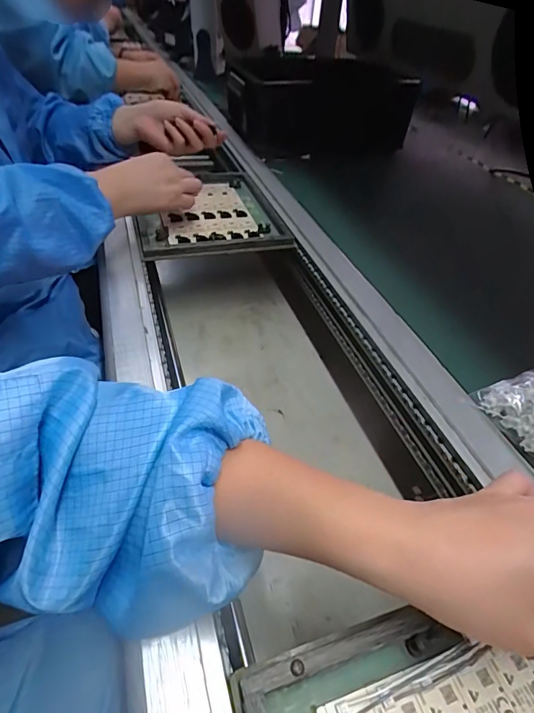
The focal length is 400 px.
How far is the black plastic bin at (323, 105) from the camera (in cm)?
82.0
